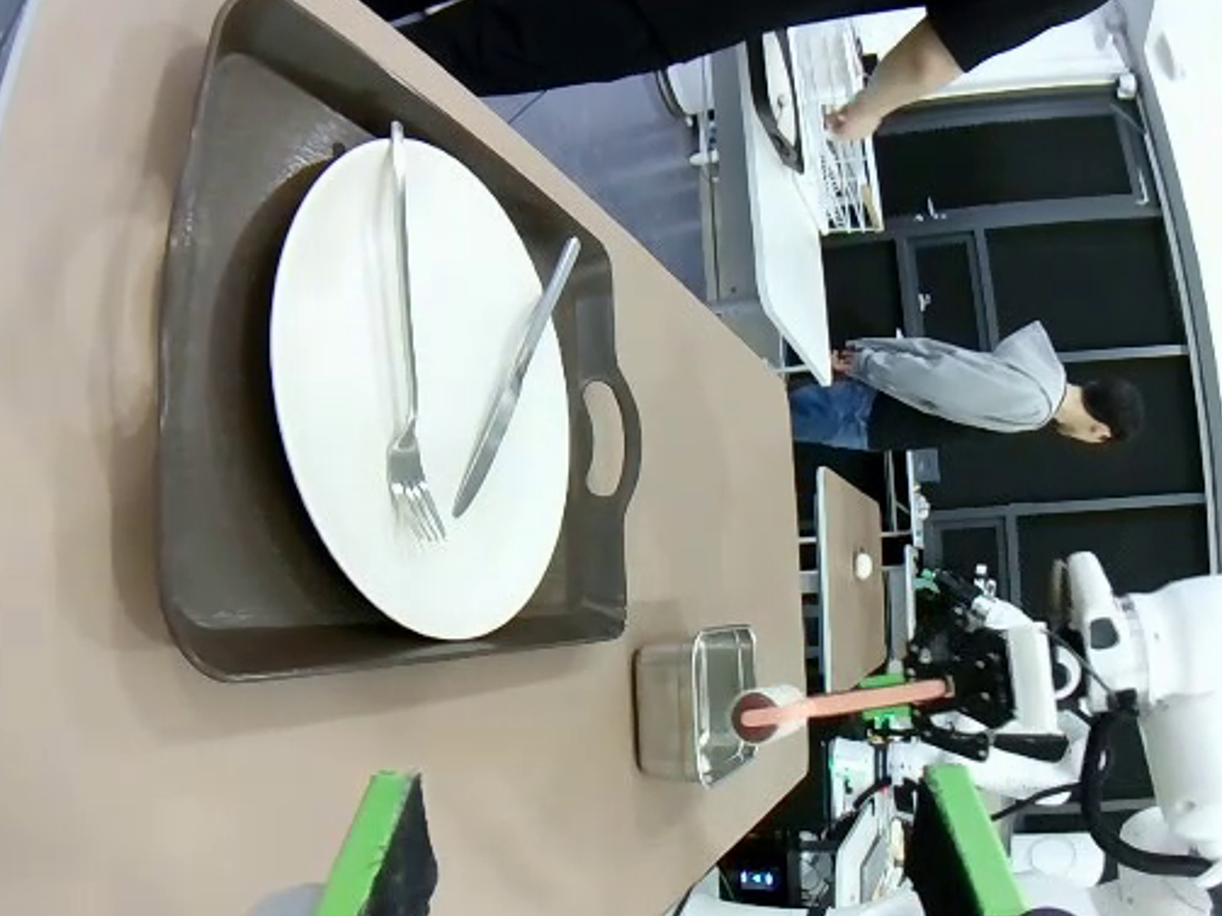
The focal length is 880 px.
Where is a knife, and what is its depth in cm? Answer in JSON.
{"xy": [516, 387], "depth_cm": 50.5}
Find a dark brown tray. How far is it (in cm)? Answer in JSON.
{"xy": [215, 387], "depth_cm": 31.3}
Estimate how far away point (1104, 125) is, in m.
3.824
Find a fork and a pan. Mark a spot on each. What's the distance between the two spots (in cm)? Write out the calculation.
Fork: pixel (404, 314), depth ≈ 41.0 cm
Pan: pixel (676, 710), depth ≈ 66.3 cm
Gap across the image ≈ 27.5 cm
Depth gap = 66.3 - 41.0 = 25.3 cm
Distance = √(gap across the image² + depth gap²) = √(27.5² + 25.3²) = 37.4 cm
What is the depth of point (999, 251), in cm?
407.4
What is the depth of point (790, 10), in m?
0.913
